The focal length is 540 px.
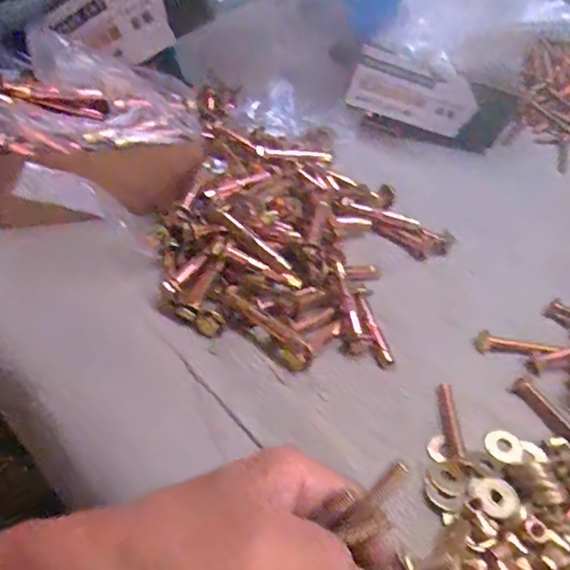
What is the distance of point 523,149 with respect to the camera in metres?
0.572

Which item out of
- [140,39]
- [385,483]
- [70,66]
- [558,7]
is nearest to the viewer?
[385,483]

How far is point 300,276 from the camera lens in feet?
1.206

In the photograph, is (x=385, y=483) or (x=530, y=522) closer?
(x=385, y=483)

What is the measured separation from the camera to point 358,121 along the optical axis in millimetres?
543

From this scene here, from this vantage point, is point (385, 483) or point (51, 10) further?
point (51, 10)

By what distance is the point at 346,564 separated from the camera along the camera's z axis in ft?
0.637

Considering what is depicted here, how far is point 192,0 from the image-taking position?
40.7 cm

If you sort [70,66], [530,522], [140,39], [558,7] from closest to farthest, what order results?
[530,522] → [70,66] → [140,39] → [558,7]

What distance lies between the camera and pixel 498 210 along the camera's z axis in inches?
21.88

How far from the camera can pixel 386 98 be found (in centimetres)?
53.2

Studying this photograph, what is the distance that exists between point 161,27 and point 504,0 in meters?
0.317

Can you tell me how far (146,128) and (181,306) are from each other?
13.5cm

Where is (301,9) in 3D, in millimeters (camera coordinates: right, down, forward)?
(17, -272, 538)

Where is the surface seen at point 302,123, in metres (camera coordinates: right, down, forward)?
(0.017, -0.152, 0.512)

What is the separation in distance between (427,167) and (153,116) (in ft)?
0.981

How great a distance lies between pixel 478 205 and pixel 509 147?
7.4 centimetres

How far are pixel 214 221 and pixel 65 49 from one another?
0.149m

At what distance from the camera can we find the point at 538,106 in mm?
613

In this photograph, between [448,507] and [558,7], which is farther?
[558,7]

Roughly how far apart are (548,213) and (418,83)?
18.7 centimetres

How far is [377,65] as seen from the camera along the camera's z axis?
0.515 m

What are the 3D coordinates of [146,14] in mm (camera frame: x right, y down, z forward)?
(-101, -197, 398)
